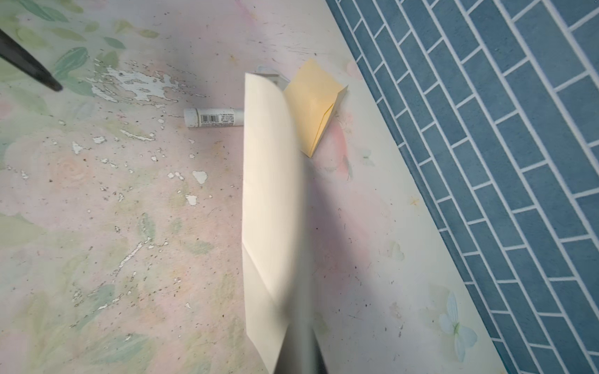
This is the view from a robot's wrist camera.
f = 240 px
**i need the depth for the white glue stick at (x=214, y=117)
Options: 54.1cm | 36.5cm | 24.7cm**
36.5cm

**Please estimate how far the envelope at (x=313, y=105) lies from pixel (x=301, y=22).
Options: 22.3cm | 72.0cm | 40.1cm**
22.3cm

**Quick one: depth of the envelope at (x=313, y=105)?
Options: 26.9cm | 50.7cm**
50.7cm

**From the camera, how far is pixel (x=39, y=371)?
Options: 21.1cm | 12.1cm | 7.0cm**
21.1cm

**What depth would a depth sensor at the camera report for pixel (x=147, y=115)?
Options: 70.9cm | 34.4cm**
34.4cm

